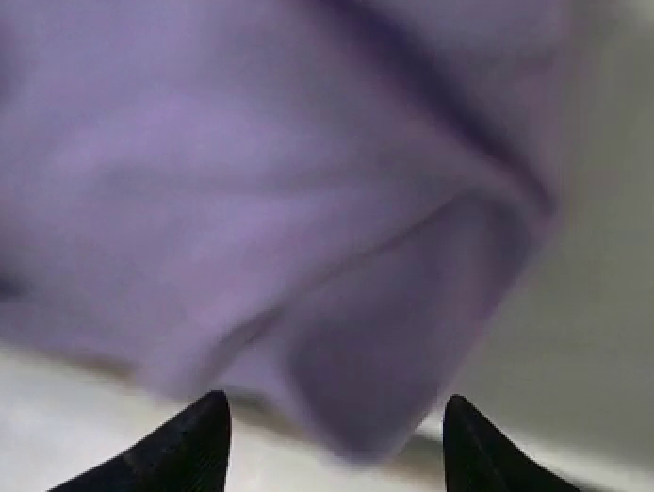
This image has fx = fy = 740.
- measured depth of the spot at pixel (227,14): 11.0 cm
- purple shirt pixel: (215,151)
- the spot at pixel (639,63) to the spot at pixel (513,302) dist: 5.5 cm
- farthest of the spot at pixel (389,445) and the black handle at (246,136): Not in the image
